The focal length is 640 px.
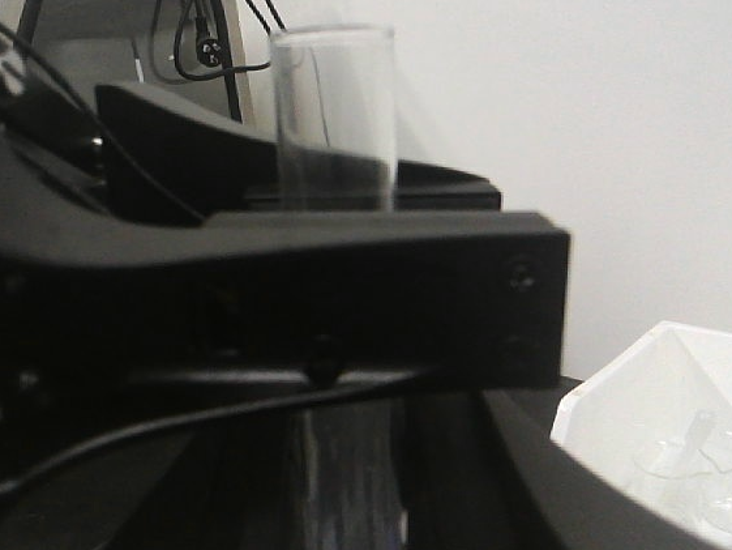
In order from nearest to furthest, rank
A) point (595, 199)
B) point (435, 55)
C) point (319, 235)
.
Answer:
point (319, 235) < point (595, 199) < point (435, 55)

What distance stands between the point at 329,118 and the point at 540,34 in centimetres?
68.7

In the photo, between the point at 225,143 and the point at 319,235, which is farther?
the point at 225,143

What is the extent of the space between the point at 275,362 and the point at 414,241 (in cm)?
2.0

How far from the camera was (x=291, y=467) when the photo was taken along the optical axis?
9.3 cm

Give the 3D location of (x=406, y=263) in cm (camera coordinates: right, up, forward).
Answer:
(0.4, 0.1, 7.1)

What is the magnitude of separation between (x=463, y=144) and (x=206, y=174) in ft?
2.282

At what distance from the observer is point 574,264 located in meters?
0.741

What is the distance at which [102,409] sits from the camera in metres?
0.074

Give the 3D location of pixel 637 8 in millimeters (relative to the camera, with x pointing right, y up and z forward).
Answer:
(262, 258, 623)

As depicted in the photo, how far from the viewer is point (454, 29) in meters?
0.776

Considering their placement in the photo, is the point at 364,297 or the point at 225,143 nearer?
the point at 364,297

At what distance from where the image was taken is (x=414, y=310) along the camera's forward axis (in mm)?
73

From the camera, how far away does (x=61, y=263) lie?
0.067 meters

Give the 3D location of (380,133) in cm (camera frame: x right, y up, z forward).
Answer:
(0.2, 2.0, 8.9)

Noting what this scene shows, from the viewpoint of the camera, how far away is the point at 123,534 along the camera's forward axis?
0.259ft

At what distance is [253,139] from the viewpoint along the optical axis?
14.7 cm

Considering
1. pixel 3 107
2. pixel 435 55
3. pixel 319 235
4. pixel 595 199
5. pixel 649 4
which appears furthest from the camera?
pixel 435 55

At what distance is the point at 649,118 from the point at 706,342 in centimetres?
22.2

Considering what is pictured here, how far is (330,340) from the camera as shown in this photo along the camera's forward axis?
0.073m

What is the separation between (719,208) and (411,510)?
2.066 ft

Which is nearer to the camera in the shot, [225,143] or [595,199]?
[225,143]
